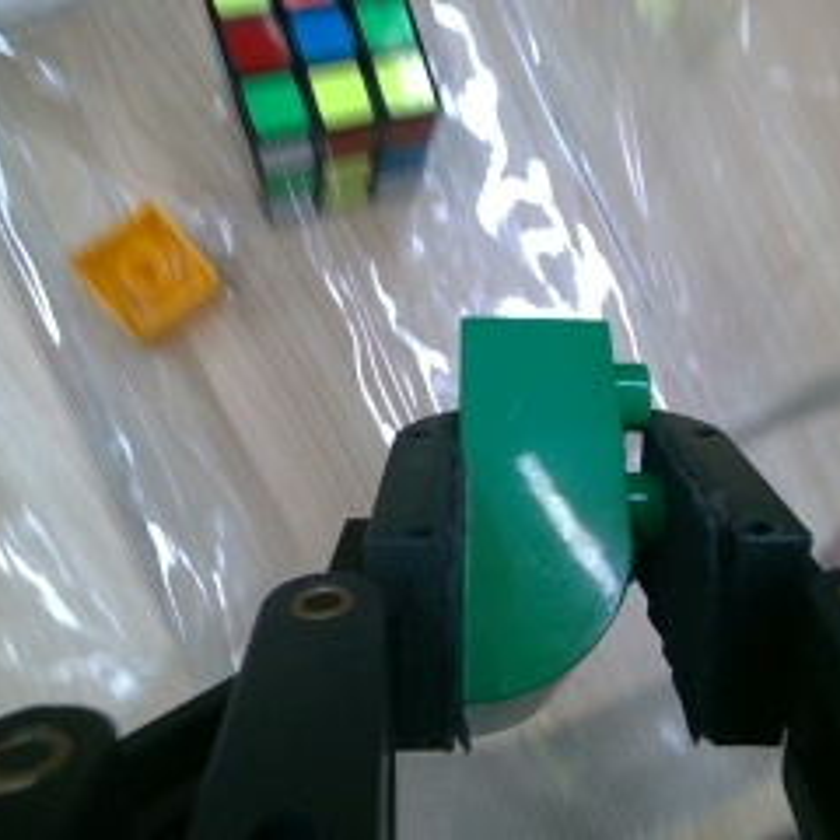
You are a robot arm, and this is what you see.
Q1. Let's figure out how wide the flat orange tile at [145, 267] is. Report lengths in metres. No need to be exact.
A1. Approx. 0.03 m.

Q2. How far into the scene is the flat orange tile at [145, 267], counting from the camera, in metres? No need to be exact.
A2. Approx. 0.23 m.

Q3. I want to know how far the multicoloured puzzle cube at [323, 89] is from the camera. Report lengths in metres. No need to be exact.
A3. Approx. 0.21 m.

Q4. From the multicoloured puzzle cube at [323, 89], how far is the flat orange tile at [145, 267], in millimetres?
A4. Approx. 78 mm.

